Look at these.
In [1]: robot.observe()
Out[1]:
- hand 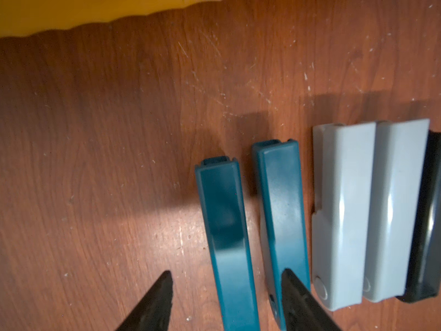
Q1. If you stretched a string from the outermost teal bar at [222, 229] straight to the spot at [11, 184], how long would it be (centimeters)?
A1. 14.8 centimeters

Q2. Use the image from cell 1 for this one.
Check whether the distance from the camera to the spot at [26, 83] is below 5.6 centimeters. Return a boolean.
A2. False

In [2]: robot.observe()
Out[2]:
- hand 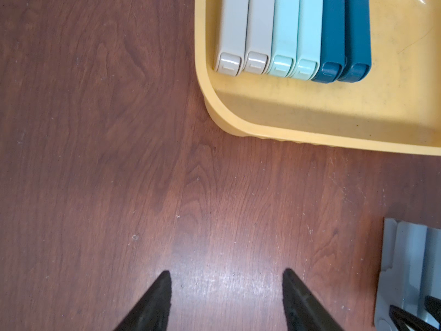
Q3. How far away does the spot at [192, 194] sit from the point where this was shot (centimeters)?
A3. 20.1 centimeters

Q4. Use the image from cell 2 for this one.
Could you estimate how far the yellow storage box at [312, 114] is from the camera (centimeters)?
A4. 22.7 centimeters

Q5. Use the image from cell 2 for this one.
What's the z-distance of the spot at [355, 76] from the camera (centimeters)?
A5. 20.8 centimeters

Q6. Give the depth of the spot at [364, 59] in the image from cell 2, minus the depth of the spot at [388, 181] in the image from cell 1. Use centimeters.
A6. 7.9 centimeters

